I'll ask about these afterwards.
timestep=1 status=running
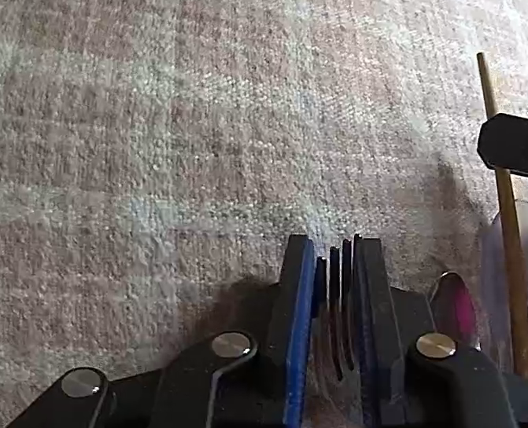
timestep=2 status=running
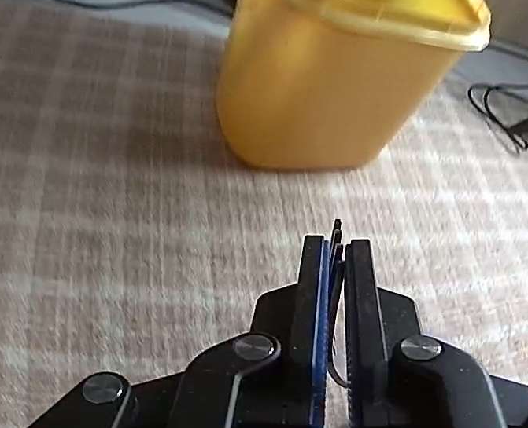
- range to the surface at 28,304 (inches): 8.8
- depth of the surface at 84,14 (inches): 13.7
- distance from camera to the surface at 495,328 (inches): 11.9
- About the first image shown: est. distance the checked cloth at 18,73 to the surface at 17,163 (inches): 1.0
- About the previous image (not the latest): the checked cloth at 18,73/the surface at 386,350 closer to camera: surface at 386,350
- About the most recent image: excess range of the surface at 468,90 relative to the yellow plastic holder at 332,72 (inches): 8.4
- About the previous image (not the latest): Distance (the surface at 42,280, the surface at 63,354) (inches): 0.7
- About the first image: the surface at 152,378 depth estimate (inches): 3.4
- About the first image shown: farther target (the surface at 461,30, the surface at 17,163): surface at 461,30
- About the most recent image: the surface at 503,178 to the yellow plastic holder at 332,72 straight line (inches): 9.5
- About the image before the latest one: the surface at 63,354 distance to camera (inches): 4.2
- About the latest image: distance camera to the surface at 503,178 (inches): 15.7
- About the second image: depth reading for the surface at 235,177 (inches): 12.3
